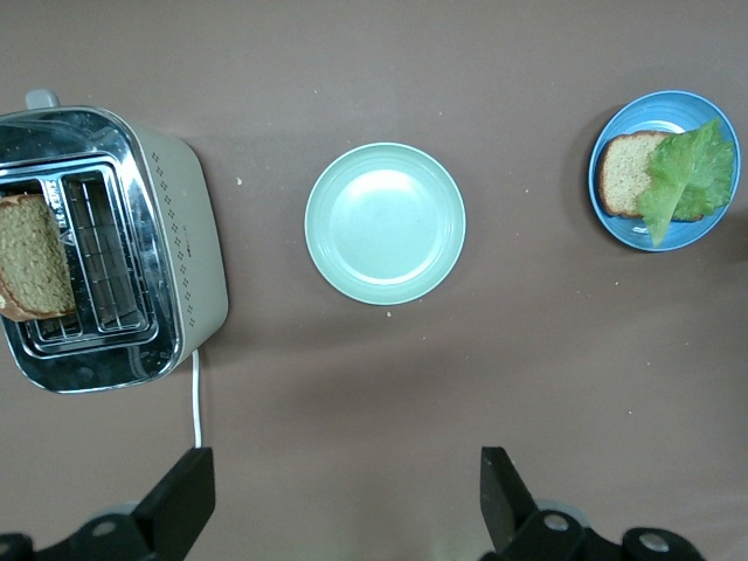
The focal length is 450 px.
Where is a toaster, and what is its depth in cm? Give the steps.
Location: (120, 184)
Edges: (110, 113), (117, 387)
Span in pixels = sqrt((117 - 110)^2 + (387 - 113)^2) = 274 px
Physical span: about 24.1 cm
Depth = focal length * physical span / span in pixels = 450 * 24.1 / 274 = 39.6 cm
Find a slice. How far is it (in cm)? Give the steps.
Location: (35, 274)
Edges: (37, 194), (37, 318)
Span in pixels = 318 - 194 = 124 px
Physical span: about 10.6 cm
Depth = focal length * physical span / span in pixels = 450 * 10.6 / 124 = 38.5 cm
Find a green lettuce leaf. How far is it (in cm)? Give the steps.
Location: (690, 170)
Edges: (661, 141), (706, 216)
Span in pixels = sqrt((706 - 661)^2 + (216 - 141)^2) = 87 px
Physical span: about 11.1 cm
Depth = focal length * physical span / span in pixels = 450 * 11.1 / 87 = 57.4 cm
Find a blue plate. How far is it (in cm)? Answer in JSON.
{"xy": [673, 111], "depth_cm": 56.9}
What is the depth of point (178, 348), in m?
0.415
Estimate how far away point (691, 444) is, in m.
0.658
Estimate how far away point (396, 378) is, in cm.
61.6
